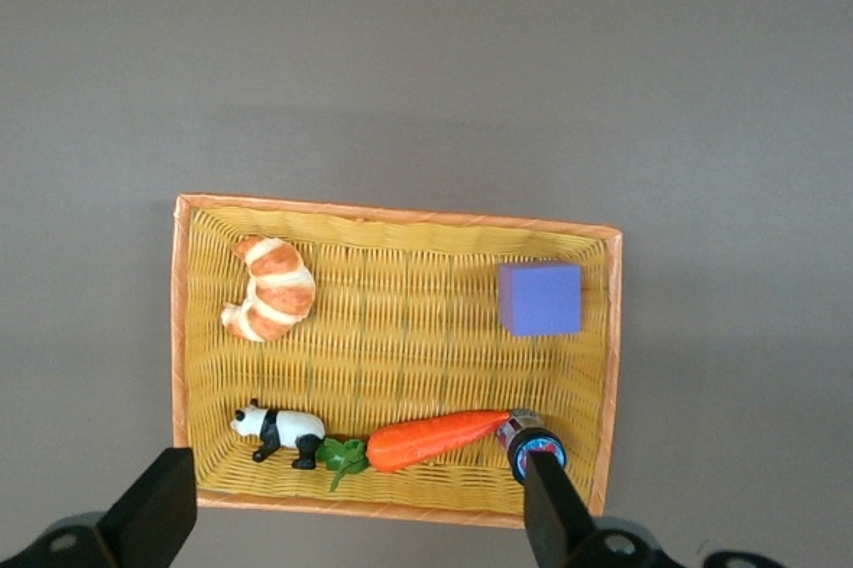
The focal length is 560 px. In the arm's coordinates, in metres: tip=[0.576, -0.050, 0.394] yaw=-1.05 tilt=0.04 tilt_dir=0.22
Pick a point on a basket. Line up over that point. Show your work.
Basket: at (401, 338)
Where the gripper would land: (381, 314)
Error right in the picture ≈ 0.019 m
Error up in the picture ≈ -0.025 m
Picture right, in the arm's axes = (cos(yaw), sin(yaw)) = (cos(-1.05), sin(-1.05)) = (0.498, -0.867)
Picture up, in the arm's axes = (-sin(yaw), cos(yaw)) = (0.867, 0.498)
Move = error right × picture right + error up × picture up = 0.019 × (0.498, -0.867) + (-0.025) × (0.867, 0.498) = (-0.012, -0.029) m
Target = tip + move = (0.576, -0.050) + (-0.012, -0.029) = (0.564, -0.079) m
Length of the move = √((-0.012)² + (-0.029)²) = 0.031 m
Lined up to begin with (within 0.02 m)? 0.031 ≥ 0.02, so no
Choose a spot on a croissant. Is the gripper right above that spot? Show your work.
Croissant: at (279, 294)
Where the gripper would land: (381, 314)
Error right in the picture ≈ -0.089 m
Error up in the picture ≈ 0.027 m
Picture right, in the arm's axes = (cos(yaw), sin(yaw)) = (cos(-1.05), sin(-1.05)) = (0.498, -0.867)
Picture up, in the arm's axes = (-sin(yaw), cos(yaw)) = (0.867, 0.498)
Move = error right × picture right + error up × picture up = -0.089 × (0.498, -0.867) + 0.027 × (0.867, 0.498) = (-0.021, 0.091) m
Target = tip + move = (0.576, -0.050) + (-0.021, 0.091) = (0.555, 0.041) m
Length of the move = √((-0.021)² + 0.091²) = 0.093 m
Lined up (within 0.02 m)? 0.093 ≥ 0.02, so no
